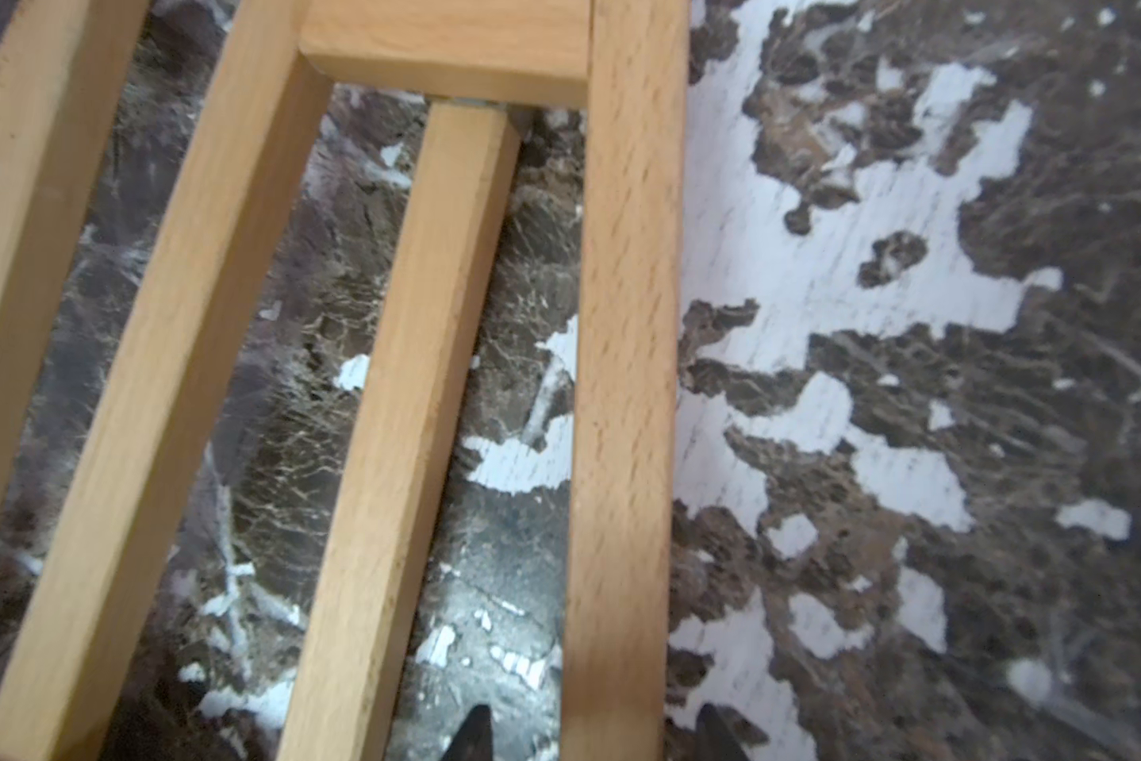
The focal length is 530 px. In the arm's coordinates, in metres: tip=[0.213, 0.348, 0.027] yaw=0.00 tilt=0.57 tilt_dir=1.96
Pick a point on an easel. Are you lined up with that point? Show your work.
Easel: pixel (624, 310)
Where the gripper would land: (591, 678)
Error right in the image ≈ 0.006 m
Error up in the image ≈ 0.061 m
Image right, in the arm's axes = (cos(yaw), sin(yaw)) = (cos(0.00), sin(0.00)) = (1.000, 0.000)
Image up, in the arm's axes = (-sin(yaw), cos(yaw)) = (0.000, 1.000)
Move = error right × image right + error up × image up = 0.006 × (1.000, 0.000) + 0.061 × (0.000, 1.000) = (0.006, 0.061) m
New position = tip + move = (0.213, 0.348) + (0.006, 0.061) = (0.219, 0.409) m
Length of the move = √(0.006² + 0.061²) = 0.061 m
Lined up (within 0.02 m)? 0.061 ≥ 0.02, so no
